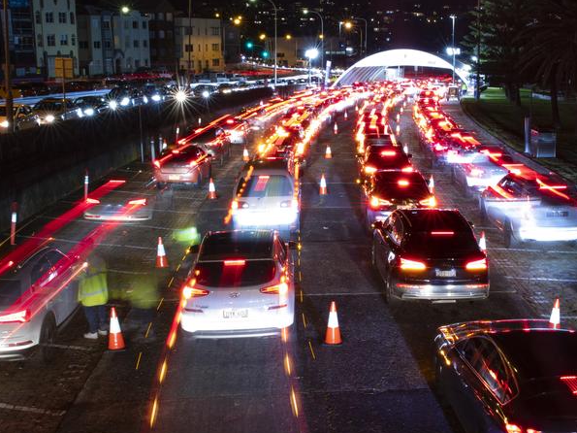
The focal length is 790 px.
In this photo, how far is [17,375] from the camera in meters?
11.0

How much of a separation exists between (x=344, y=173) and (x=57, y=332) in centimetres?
1998

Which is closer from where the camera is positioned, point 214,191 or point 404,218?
point 404,218

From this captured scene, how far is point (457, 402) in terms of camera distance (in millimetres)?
8824

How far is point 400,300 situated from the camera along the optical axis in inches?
554

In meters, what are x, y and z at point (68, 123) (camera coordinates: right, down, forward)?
(-7.63, -3.21, 27.69)

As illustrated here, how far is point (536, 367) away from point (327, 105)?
190ft

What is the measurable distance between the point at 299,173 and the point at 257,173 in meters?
7.60

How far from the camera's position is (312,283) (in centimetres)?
1543

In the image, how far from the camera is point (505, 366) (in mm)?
7952

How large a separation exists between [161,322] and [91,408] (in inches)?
135

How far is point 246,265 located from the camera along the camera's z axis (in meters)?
12.0

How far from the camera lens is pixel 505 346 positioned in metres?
8.35

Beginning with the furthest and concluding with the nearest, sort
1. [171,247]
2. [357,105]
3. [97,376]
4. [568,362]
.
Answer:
[357,105], [171,247], [97,376], [568,362]

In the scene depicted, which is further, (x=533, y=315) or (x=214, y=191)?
(x=214, y=191)

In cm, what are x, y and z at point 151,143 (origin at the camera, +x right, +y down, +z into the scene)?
(-638, -341, 3719)

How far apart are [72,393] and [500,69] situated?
54.1m

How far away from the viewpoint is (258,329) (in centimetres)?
1163

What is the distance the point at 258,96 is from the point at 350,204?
46.7 m

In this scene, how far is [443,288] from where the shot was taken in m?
13.1

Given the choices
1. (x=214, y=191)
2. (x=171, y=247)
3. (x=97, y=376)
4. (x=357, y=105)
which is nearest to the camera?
(x=97, y=376)

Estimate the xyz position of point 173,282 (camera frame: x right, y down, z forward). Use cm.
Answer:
(-228, 130, 1570)

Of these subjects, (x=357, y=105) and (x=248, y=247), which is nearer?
(x=248, y=247)
